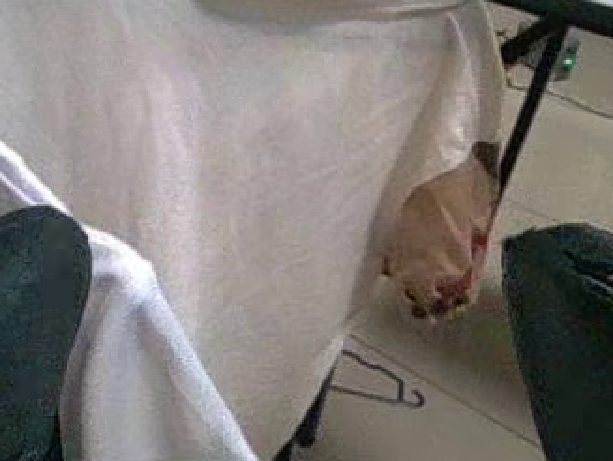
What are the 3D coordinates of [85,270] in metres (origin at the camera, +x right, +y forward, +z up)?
(-0.029, 0.100, -0.005)

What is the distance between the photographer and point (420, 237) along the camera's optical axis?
0.48m

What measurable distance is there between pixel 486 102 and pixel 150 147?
186mm

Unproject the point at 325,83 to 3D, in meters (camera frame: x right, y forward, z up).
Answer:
(0.010, 0.409, 0.079)

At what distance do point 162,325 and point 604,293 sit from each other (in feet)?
0.58

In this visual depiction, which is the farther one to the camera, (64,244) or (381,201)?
(381,201)

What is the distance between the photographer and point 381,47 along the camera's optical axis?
0.41m

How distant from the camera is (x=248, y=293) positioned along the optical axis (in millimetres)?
472

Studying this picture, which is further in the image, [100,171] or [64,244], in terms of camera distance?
[100,171]

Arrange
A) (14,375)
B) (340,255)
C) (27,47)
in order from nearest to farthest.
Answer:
(14,375), (27,47), (340,255)

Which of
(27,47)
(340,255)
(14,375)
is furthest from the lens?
(340,255)

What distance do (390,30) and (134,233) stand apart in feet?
0.57

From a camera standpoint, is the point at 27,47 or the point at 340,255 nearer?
the point at 27,47

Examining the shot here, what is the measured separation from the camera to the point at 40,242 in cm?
8.7

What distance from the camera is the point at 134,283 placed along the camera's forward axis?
0.753 ft

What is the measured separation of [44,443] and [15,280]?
2.0 cm

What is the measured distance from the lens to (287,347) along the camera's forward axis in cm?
50.9

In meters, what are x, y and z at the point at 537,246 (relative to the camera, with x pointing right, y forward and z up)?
(0.027, 0.095, -0.002)

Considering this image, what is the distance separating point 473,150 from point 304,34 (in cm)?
12.4

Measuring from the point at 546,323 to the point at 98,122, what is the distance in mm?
325

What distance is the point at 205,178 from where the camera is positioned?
16.51 inches

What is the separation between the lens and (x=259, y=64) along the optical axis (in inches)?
15.49

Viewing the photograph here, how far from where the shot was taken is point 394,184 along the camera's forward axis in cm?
46.8
